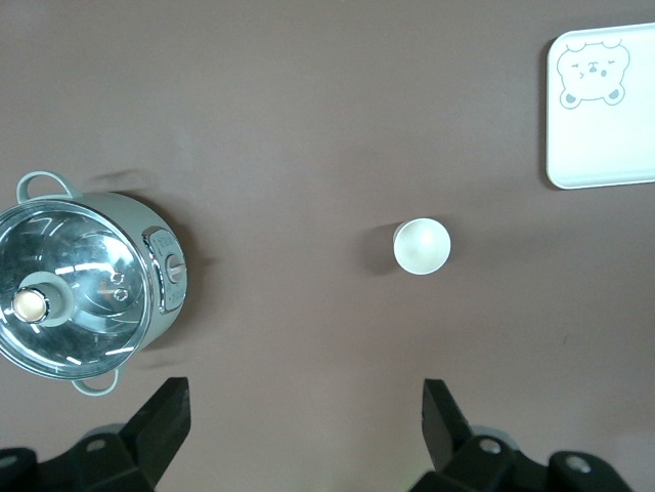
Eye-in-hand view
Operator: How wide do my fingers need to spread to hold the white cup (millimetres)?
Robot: approx. 76 millimeters
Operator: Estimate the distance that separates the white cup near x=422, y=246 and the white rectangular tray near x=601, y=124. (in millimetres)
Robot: approx. 333 millimeters
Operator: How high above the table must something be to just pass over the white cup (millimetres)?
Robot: approx. 84 millimeters
